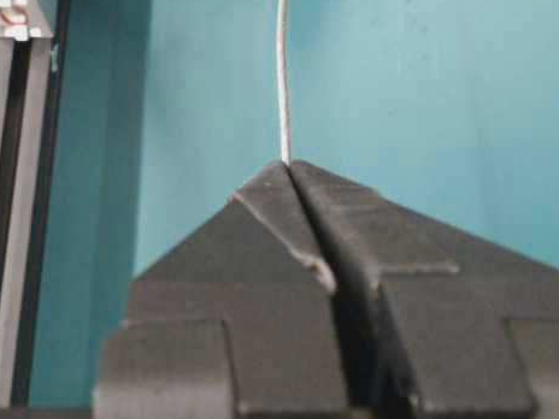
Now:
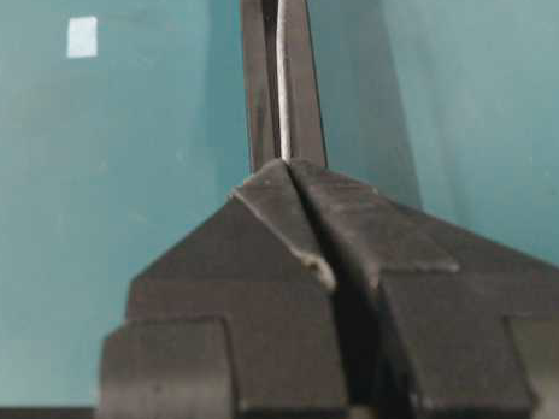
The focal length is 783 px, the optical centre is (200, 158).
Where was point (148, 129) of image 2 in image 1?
out of view
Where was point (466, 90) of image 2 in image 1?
[198, 155]
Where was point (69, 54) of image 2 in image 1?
out of view
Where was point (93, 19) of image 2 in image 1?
out of view
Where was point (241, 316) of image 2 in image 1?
on the gripper
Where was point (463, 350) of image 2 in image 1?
on the gripper
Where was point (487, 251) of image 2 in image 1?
on the gripper
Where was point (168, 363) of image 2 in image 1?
on the gripper
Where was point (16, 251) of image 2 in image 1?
out of view
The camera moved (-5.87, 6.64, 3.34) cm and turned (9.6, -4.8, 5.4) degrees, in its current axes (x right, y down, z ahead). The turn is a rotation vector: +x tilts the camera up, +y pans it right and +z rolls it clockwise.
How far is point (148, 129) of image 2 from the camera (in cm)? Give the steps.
Match in image 1: out of view, so can't triangulate
Depth by eye ≈ 25.7 cm
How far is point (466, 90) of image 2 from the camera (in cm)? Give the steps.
Match in image 1: (198, 155)
Lens distortion: small
With the camera's turn undone = (198, 155) rotated by (-9.6, 4.8, -5.4) degrees = (270, 285)
Disparity in x = 270 - 466 = -196 px
Pixels from centre = 270 - 200 = 70 px
Depth = (focal length * move right - pixels from centre * move ahead) / disparity = (783 * (-5.87) - 70 * 3.34) / (-196) = (-4596.21 - 233.8) / (-196) = -4830.01 / (-196) = 24.6 cm
